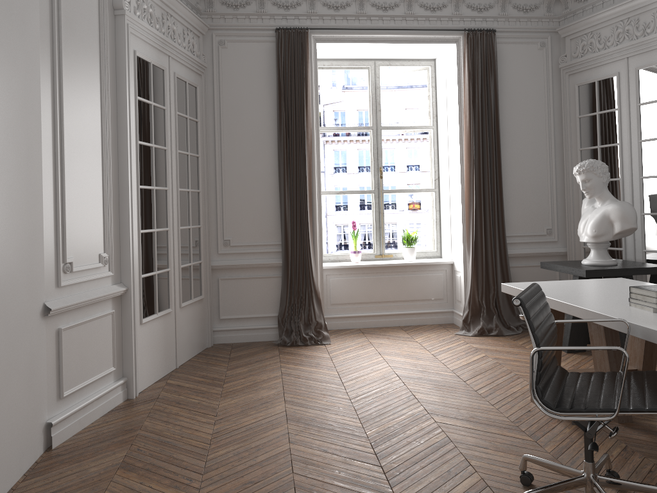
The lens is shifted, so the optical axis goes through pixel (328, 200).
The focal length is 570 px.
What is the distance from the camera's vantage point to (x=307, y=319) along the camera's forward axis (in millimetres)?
5563

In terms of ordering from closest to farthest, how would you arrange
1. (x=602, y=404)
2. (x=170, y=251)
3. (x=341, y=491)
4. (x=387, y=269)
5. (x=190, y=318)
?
(x=602, y=404) → (x=341, y=491) → (x=170, y=251) → (x=190, y=318) → (x=387, y=269)

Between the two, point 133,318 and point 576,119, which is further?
point 576,119

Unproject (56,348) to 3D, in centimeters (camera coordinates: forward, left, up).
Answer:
(330, 158, -86)

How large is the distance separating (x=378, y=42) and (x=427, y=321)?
3.04 metres

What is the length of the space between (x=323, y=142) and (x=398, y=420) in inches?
250

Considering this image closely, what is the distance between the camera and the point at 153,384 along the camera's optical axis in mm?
4317

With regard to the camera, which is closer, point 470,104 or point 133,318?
point 133,318

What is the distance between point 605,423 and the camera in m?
2.14

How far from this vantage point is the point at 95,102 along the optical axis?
3771 millimetres

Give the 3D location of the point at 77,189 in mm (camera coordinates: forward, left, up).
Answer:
(3549, 1568, 71)

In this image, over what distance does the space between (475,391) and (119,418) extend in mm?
2388

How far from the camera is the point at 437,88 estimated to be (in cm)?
660

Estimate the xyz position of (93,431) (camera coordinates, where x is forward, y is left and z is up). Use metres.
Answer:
(3.42, 1.42, -1.39)

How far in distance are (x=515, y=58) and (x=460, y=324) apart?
2895 millimetres

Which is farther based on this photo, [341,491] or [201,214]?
[201,214]

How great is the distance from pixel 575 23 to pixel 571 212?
1.93 meters

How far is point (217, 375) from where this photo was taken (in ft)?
14.8

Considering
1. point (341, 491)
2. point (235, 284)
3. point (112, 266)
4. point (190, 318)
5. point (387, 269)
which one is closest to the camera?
point (341, 491)

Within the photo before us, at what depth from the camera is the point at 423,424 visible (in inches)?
133

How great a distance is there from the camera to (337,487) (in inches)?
104

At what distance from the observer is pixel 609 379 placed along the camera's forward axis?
8.01 ft

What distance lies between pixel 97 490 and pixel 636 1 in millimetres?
5563
